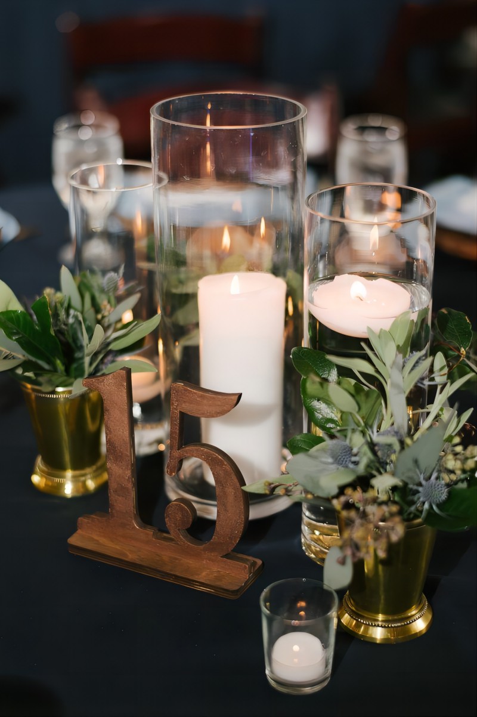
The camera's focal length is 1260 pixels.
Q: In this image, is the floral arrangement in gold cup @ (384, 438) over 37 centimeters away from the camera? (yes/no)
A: yes
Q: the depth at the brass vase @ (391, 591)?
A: Maybe 79.3 centimeters.
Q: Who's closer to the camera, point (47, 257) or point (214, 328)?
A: Point (214, 328) is nearer.
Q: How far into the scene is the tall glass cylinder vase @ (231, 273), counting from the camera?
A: Maybe 90.0 centimeters.
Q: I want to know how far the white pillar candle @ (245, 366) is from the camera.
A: 89.3 centimeters from the camera.
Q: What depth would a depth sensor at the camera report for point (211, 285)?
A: Roughly 89.4 centimeters.
